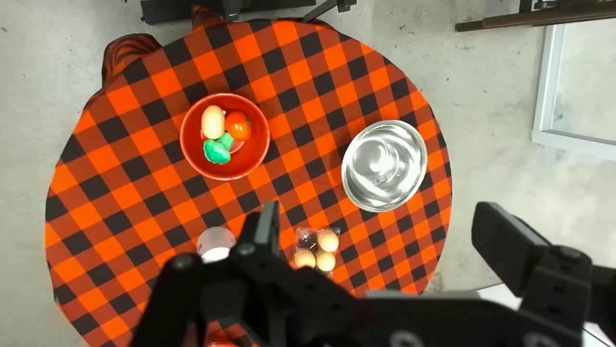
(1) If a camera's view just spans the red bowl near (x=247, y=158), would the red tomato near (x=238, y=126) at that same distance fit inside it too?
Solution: Yes
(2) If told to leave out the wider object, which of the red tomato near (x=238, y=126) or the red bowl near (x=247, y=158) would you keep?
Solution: The red tomato
